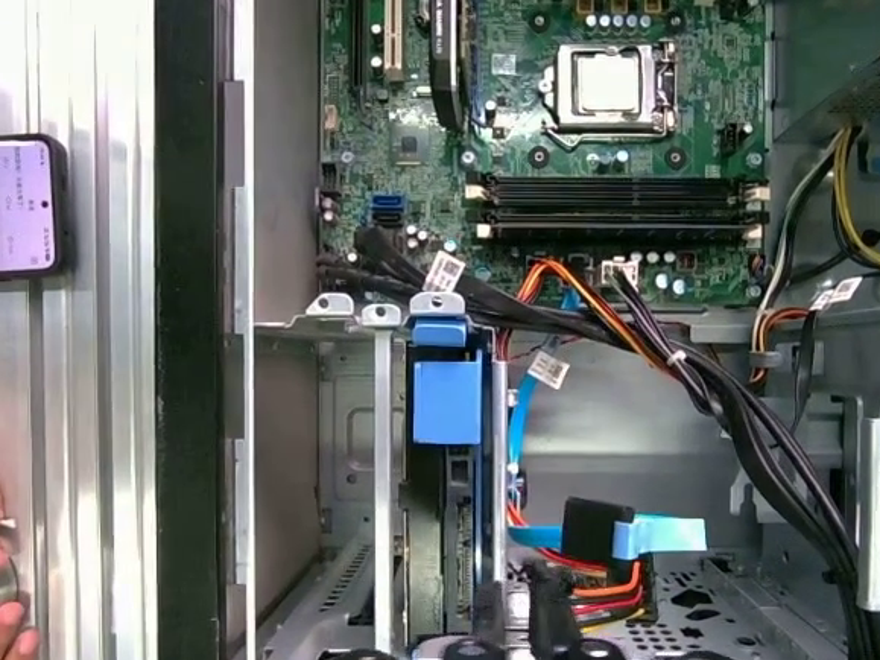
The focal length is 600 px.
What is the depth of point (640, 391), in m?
0.35
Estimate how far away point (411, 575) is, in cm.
19.6
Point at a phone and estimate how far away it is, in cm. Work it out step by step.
Pixel: (35, 234)
Edge pixels: (34, 134), (34, 276)
Apparent size = 276 - 134 = 142 px
Real size ≈ 7.9 cm
Distance = focal length × real size / apparent size = 600 × 7.9 / 142 = 33.4 cm
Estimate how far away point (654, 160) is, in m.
0.33
